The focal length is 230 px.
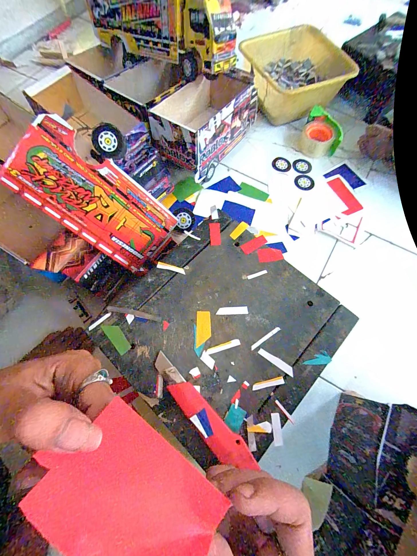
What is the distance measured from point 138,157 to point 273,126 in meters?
0.443

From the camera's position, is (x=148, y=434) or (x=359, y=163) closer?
(x=148, y=434)

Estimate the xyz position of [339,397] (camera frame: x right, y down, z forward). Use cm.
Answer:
(26.3, 24.0, 46.1)

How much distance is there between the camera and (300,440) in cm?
45.0

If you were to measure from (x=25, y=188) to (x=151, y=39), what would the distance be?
441mm

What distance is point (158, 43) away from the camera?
20.18 inches

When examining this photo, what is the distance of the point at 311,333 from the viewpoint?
1.038 feet

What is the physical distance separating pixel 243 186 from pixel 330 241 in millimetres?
278

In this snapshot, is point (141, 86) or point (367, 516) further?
point (141, 86)

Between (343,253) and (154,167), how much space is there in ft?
1.665

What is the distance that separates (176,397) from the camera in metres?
0.283

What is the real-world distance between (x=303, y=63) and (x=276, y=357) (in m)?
0.886

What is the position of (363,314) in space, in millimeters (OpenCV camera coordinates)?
(349, 83, 520)

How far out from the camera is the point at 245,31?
914mm

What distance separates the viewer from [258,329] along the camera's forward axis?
1.051 feet

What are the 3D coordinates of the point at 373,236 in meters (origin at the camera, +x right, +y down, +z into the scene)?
(0.424, -0.106, 0.592)

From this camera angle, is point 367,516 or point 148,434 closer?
point 148,434

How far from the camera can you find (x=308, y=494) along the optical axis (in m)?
0.400

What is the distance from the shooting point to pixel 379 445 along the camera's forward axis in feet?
1.078

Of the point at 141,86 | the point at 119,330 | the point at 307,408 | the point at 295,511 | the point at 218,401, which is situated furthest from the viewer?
the point at 141,86

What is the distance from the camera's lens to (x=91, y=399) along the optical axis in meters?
0.149

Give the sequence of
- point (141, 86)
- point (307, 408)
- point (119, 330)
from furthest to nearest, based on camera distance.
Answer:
point (141, 86) > point (307, 408) > point (119, 330)

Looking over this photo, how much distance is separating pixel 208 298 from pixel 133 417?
207 millimetres
